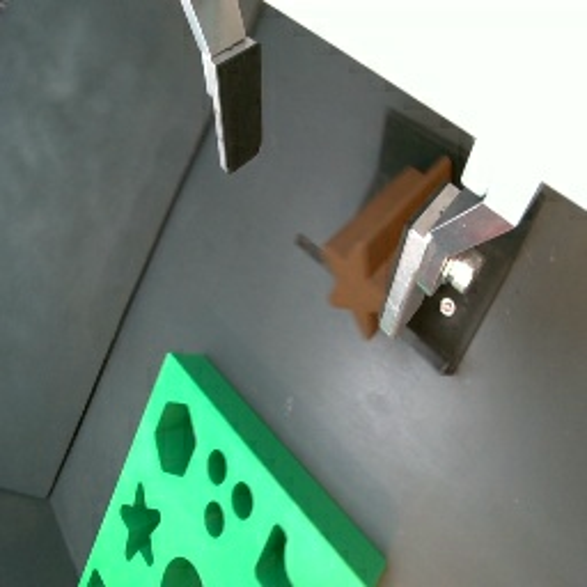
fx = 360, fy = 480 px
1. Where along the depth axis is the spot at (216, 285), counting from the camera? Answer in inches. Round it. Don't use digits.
Fifteen inches.
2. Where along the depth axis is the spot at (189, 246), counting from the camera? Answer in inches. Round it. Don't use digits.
Sixteen inches.
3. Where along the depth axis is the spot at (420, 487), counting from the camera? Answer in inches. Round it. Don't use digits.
Eleven inches.
